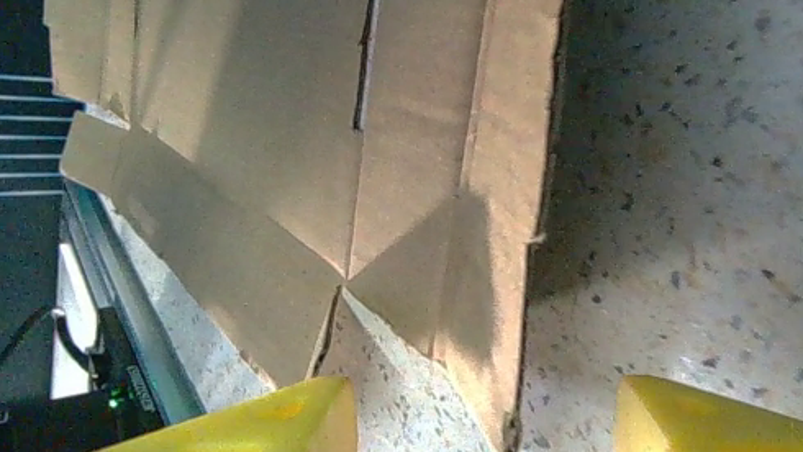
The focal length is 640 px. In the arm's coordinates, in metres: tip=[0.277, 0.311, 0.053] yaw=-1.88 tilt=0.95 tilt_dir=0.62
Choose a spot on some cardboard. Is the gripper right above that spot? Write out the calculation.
Cardboard: pixel (325, 4)
Going straight down, the gripper lands at: (651, 359)
Error right in the picture ≈ -0.122 m
Error up in the picture ≈ 0.096 m
Picture right, in the arm's axes = (cos(yaw), sin(yaw)) = (cos(-1.88), sin(-1.88)) = (-0.304, -0.953)
Picture up, in the arm's axes = (-sin(yaw), cos(yaw)) = (0.953, -0.304)
Move = error right · picture right + error up · picture up = -0.122 · (-0.304, -0.953) + 0.096 · (0.953, -0.304) = (0.129, 0.087) m
Goal = tip + move = (0.277, 0.311) + (0.129, 0.087) = (0.406, 0.398) m
Distance to move = √(0.129² + 0.087²) = 0.156 m
Lined up (within 0.02 m)? 0.156 ≥ 0.02, so no
